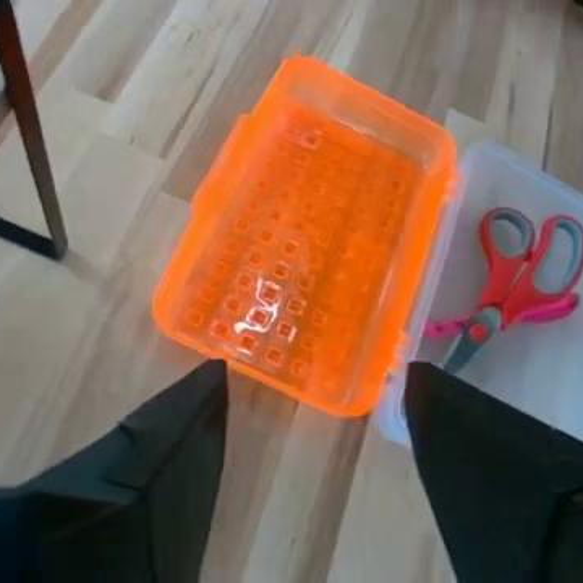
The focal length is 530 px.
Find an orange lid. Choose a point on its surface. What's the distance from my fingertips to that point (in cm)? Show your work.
Where the fingertips would meet: at (327, 388), depth ~ 11.0 cm
Orange lid: at (284, 297), depth ~ 32.8 cm
Ahead = object depth - fingertip depth = 32.8 - 11.0 = 21.8 cm
Right of the fingertips ~ -0.7 cm
Down from the fingertips ~ -1.9 cm
Distance = sqrt(ahead**2 + right**2 + down**2) = sqrt(21.8**2 + (-0.7)**2 + (-1.9)**2) = 21.9 cm
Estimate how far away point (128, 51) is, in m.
0.364
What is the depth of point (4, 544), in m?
0.034
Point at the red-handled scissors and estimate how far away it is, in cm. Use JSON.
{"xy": [514, 298], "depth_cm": 34.4}
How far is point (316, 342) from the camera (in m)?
0.323
